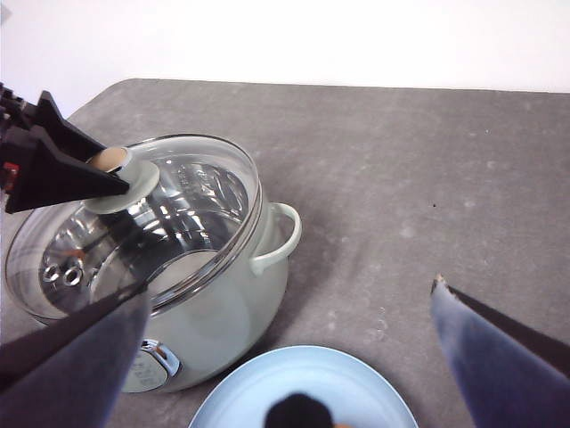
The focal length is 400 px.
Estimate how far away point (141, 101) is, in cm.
87.4
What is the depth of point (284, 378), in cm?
37.5
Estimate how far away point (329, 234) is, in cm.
50.2
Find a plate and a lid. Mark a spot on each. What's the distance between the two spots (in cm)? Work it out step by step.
Plate: at (361, 400), depth ≈ 35.1 cm
Lid: at (169, 234), depth ≈ 48.3 cm
Gap across the image ≈ 24.9 cm
Depth gap = 48.3 - 35.1 = 13.2 cm
Total distance = √(gap across the image² + depth gap²) = √(24.9² + 13.2²) = 28.2 cm
